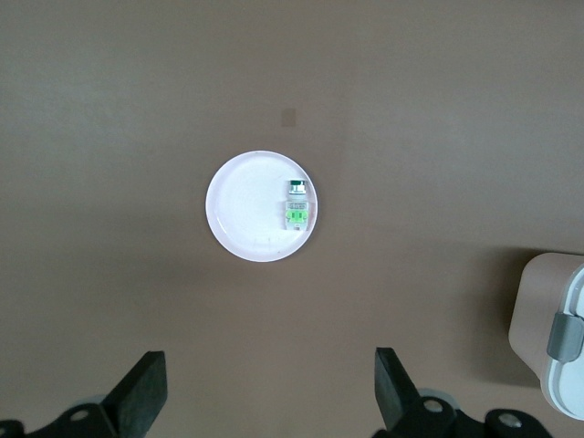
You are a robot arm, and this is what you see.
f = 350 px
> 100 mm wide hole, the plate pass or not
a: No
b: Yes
a
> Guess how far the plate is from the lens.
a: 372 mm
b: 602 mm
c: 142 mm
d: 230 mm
b
